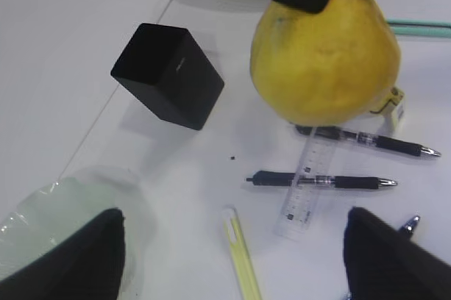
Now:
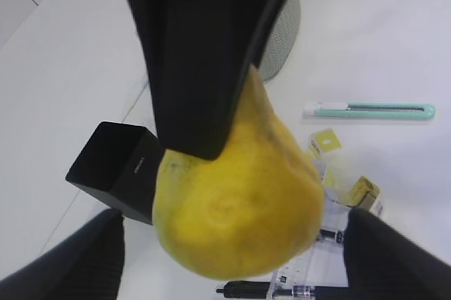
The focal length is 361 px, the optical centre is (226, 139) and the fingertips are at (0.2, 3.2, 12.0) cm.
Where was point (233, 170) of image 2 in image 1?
[335, 20]
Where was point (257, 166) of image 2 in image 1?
[356, 18]
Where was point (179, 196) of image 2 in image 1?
[286, 44]
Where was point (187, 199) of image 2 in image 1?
[293, 46]
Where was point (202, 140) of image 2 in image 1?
out of view
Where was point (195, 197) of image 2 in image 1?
[300, 44]
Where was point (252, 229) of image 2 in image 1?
[348, 70]
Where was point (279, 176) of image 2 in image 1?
[373, 28]
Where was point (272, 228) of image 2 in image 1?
[364, 71]
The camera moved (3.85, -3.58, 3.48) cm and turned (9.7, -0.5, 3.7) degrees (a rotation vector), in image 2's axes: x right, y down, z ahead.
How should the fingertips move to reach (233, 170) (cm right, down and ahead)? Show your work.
Match in image 1: (335, 20)
Lens distortion: small
Corrected for the turn = (335, 20) rotated by (-9.7, 0.5, -3.7) degrees = (328, 78)
Parallax in x = 328 - 233 = 95 px
Pixels from centre = 328 - 226 = 102 px
Depth = (focal length * move right - pixels from centre * move ahead) / parallax = (361 * 3.85 - 102 * 3.48) / 95 = (1389.85 - 354.96) / 95 = 1034.89 / 95 = 10.9 cm
Right of the camera = (x - centre x) * depth / focal length = (233 - 226) * 10.9 / 361 = 0.2 cm
Down from the camera = (y - centre y) * depth / focal length = (170 - 139) * 10.9 / 361 = 0.9 cm
From the fingertips = (right, down, depth) - fingertips = (0.2, 0.9, 10.9) - (0.2, 3.2, 12.0) = (0.0, -2.3, -1.1) cm
Between the fingers? no
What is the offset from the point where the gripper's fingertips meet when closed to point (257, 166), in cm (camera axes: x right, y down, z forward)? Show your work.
Match in image 1: (356, 18)
Lens distortion: small
Corrected for the turn = (356, 18) rotated by (-9.7, 0.5, -3.7) degrees = (348, 75)
Parallax in x = 348 - 257 = 91 px
Pixels from centre = 348 - 226 = 122 px
Depth = (focal length * move right - pixels from centre * move ahead) / parallax = (361 * 3.85 - 122 * 3.48) / 91 = (1389.85 - 424.56) / 91 = 965.29 / 91 = 10.6 cm
Right of the camera = (x - centre x) * depth / focal length = (257 - 226) * 10.6 / 361 = 0.9 cm
Down from the camera = (y - centre y) * depth / focal length = (166 - 139) * 10.6 / 361 = 0.8 cm
From the fingertips = (right, down, depth) - fingertips = (0.9, 0.8, 10.6) - (0.2, 3.2, 12.0) = (0.7, -2.4, -1.4) cm
Between the fingers? no
